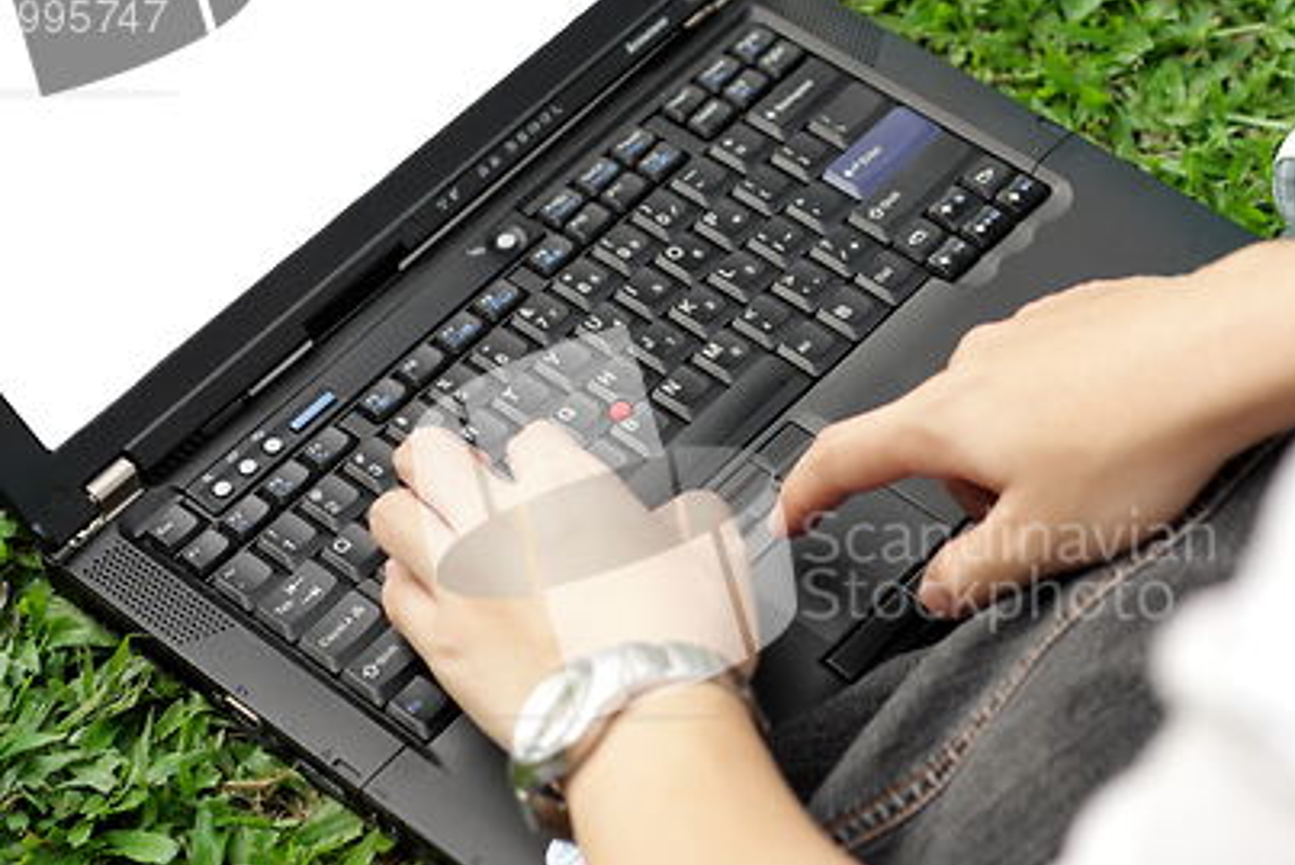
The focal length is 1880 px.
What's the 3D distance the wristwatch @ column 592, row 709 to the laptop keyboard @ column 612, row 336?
~139 mm.
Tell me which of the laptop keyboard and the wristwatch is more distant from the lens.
The laptop keyboard.
